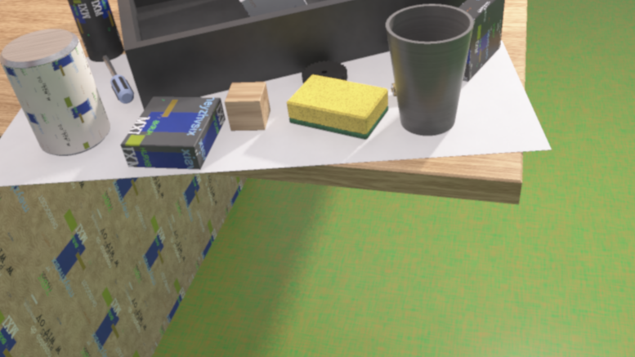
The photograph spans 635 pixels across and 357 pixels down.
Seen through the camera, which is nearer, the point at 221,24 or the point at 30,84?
the point at 30,84

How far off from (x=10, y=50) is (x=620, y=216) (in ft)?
5.512

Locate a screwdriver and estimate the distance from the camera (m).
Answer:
[119, 84], 0.715 m

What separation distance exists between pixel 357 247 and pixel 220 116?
3.918 feet

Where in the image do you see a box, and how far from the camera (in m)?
(174, 133), 0.608 m

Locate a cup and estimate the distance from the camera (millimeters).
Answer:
[428,64], 552 millimeters

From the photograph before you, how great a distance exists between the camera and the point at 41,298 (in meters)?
1.157

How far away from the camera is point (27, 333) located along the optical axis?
113.1 centimetres

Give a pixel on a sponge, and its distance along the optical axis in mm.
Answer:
[338, 106], 620 mm

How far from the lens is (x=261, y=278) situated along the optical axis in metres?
1.741

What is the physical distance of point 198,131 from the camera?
23.91 inches

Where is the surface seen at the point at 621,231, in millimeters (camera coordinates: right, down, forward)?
(853, 149, 1743)

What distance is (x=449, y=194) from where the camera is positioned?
1.903 feet

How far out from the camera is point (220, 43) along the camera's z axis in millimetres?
681

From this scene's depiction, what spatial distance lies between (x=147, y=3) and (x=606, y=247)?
4.527ft

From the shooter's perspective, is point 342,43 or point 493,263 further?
point 493,263

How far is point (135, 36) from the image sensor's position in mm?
677

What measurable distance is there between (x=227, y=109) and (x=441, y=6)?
23.4cm

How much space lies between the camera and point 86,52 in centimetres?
82.7

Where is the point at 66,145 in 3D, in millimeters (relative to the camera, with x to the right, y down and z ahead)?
(-253, -33, 635)
